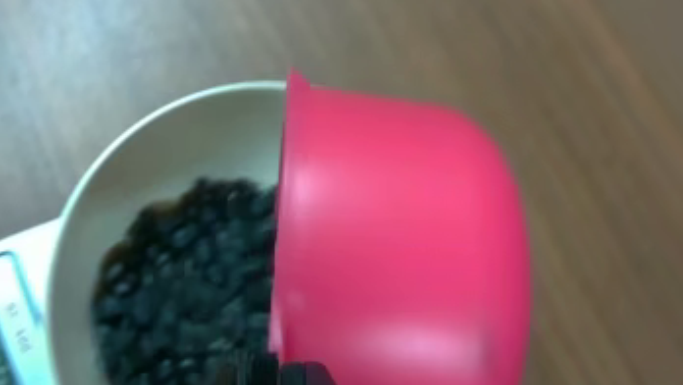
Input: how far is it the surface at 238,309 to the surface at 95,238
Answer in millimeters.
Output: 64 mm
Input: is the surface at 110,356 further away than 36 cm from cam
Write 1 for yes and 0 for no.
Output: 0
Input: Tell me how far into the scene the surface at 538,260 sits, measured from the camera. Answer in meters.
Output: 0.386 m
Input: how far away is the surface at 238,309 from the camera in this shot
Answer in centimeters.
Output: 25.8 cm
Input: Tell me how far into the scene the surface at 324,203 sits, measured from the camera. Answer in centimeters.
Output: 11.7 cm
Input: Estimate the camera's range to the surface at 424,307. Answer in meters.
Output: 0.115 m
